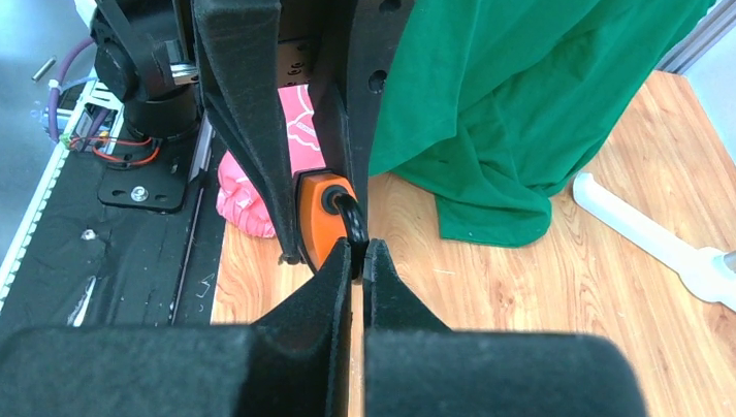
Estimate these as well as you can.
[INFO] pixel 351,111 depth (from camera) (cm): 16.3
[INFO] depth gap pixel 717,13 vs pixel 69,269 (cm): 31.6
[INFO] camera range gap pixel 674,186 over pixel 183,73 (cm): 40.4
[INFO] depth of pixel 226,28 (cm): 11.7
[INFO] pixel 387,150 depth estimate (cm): 32.1
